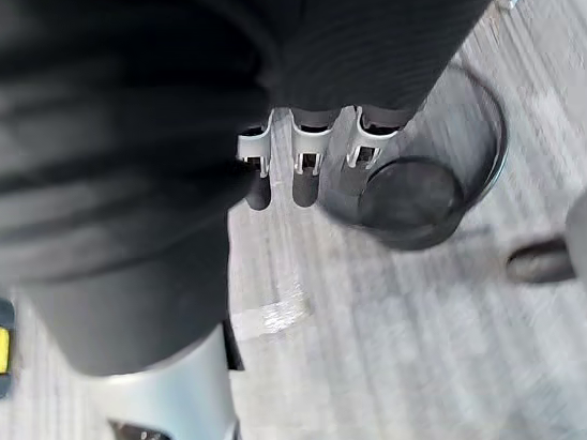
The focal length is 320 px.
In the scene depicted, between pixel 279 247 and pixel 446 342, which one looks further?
pixel 279 247

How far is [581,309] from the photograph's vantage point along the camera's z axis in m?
0.455

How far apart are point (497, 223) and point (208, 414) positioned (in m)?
0.563

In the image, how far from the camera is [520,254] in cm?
49.4

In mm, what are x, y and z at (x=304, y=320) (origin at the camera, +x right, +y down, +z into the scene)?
(21, 193, 619)

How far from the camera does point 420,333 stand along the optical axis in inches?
21.05

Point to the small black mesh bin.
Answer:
(422, 187)

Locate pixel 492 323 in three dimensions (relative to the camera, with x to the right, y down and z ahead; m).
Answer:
(0.299, 0.157, 0.496)

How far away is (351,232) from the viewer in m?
0.608

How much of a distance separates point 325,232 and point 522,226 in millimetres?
315

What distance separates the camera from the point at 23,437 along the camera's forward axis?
0.925 metres

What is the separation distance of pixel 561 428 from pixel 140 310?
1.992ft

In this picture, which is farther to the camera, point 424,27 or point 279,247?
point 279,247

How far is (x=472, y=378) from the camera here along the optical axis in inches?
19.42

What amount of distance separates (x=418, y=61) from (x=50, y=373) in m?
1.219

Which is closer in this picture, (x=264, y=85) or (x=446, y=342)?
(x=264, y=85)

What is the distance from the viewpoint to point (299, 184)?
0.159 m

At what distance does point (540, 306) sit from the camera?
1.560 feet
